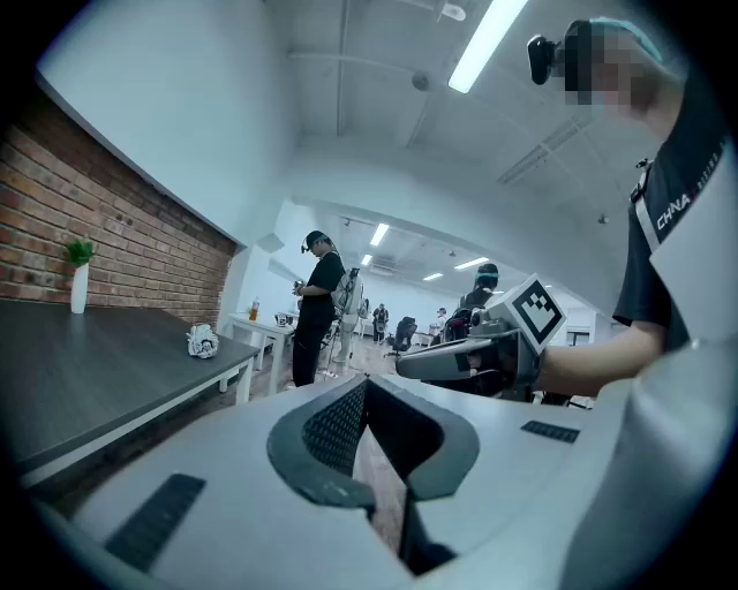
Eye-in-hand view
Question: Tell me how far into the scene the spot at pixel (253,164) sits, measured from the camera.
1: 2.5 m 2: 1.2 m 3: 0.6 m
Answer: 2

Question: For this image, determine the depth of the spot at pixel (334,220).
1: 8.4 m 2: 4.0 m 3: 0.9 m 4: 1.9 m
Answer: 2

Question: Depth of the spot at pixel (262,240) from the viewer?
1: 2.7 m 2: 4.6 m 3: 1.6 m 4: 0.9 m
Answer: 3

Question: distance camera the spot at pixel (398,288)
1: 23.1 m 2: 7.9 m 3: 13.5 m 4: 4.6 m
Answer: 4

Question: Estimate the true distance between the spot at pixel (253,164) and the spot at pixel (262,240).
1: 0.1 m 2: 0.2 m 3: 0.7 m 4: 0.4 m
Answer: 3

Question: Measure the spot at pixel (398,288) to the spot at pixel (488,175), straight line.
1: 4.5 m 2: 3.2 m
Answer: 2

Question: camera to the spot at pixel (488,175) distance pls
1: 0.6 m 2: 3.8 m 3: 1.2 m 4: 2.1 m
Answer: 4

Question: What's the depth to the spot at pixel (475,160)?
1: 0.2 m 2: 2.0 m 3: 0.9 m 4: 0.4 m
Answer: 2

